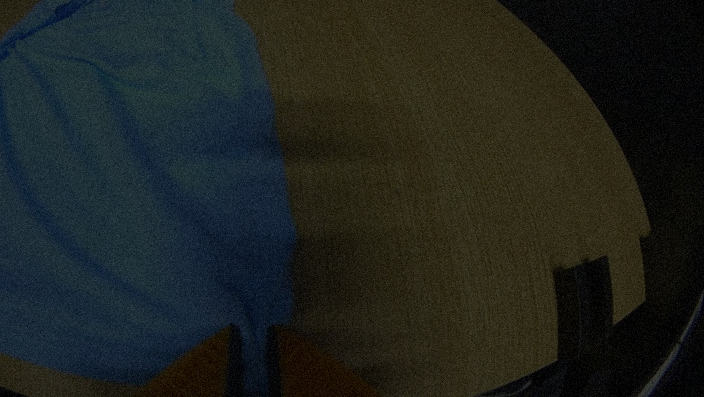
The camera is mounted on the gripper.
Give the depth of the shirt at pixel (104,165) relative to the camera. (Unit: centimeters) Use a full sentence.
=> Seen from the camera, the shirt at pixel (104,165) lies at a depth of 14.5 cm.
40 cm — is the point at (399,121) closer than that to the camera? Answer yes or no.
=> Yes
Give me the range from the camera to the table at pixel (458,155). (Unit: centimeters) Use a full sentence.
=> Along the camera's viewing axis, the table at pixel (458,155) is 22.0 cm out.
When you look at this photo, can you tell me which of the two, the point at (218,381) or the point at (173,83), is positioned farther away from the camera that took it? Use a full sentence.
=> Between the point at (218,381) and the point at (173,83), the more distant from the lens is the point at (173,83).
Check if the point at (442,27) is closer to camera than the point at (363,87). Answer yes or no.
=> No
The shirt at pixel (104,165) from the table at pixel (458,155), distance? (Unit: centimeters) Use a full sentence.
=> As the crow flies, the shirt at pixel (104,165) to the table at pixel (458,155) is 22.9 cm.
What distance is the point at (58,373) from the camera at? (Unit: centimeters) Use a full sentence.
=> Looking through the camera, the point at (58,373) is about 9.1 cm away.
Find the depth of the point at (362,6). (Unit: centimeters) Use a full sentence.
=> The depth of the point at (362,6) is 30.2 cm.
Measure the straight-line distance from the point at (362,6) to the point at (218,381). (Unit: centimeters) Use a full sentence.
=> From the point at (362,6) to the point at (218,381) it is 37.9 cm.
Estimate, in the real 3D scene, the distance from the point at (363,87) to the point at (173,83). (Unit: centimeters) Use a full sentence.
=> Between the point at (363,87) and the point at (173,83), the distance is 13.8 cm.
